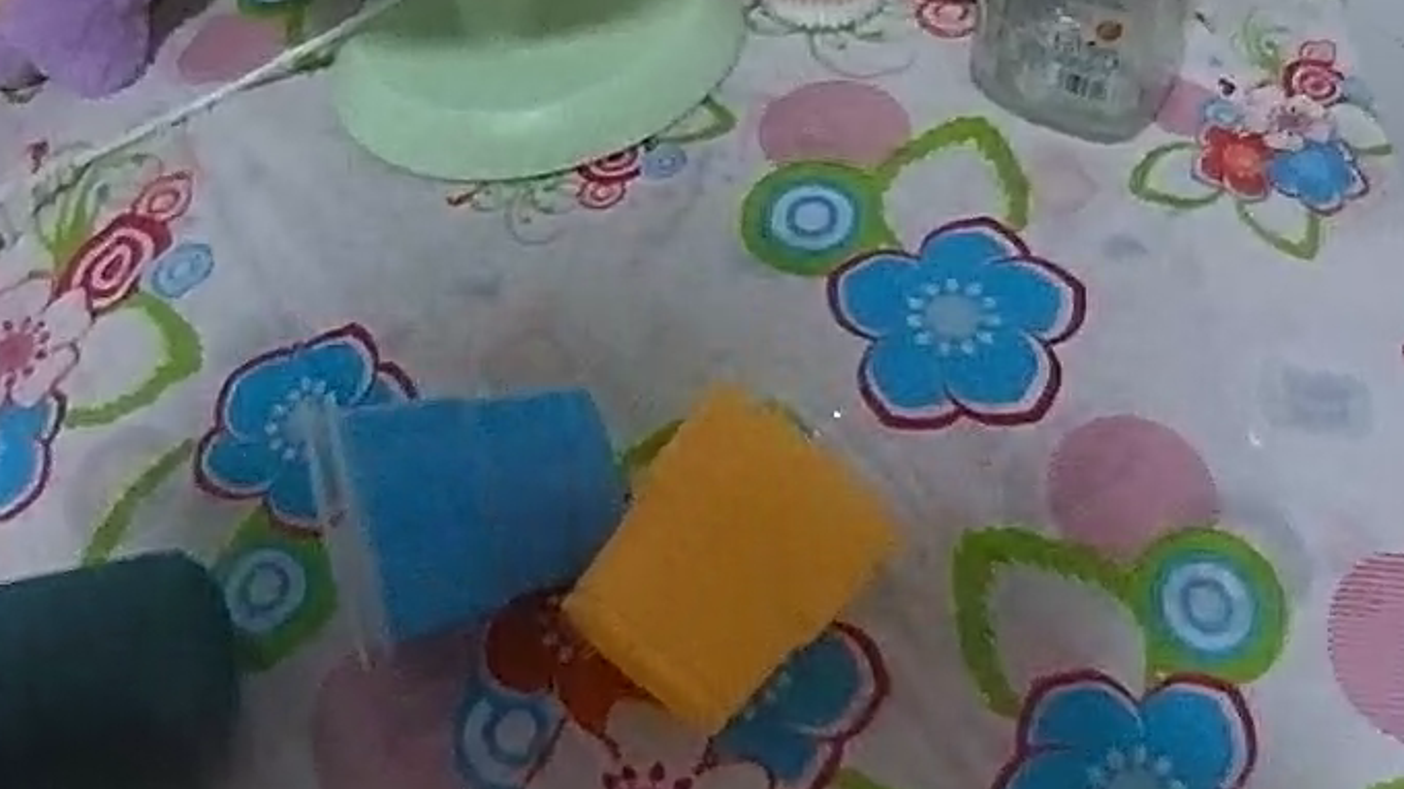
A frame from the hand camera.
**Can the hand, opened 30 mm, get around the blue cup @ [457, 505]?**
No.

